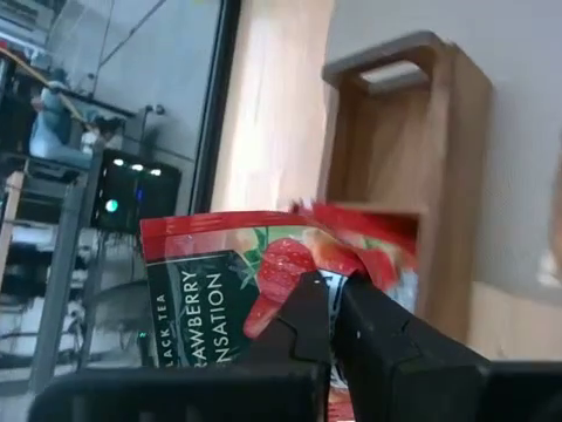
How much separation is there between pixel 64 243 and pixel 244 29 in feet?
7.04

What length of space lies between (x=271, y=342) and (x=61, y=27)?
436.0 centimetres

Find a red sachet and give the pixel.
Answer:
[220, 287]

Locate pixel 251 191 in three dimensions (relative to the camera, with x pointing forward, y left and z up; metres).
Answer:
(0.363, 0.028, 0.018)

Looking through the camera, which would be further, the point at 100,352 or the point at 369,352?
the point at 100,352

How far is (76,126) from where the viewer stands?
254.6 centimetres

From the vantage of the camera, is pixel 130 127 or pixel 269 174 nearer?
pixel 269 174

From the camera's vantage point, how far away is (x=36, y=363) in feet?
7.08

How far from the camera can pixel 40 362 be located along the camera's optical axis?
2.16m

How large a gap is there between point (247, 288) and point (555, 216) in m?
0.15

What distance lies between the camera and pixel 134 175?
7.198ft

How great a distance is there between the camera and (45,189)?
2192mm

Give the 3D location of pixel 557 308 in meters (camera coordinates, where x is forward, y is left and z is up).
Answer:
(0.166, -0.125, -0.044)

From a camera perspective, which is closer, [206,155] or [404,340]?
[404,340]

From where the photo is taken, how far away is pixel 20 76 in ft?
7.28

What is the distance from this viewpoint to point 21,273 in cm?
231.8

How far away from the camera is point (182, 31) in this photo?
263.6cm

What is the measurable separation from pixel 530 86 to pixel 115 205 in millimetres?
2210
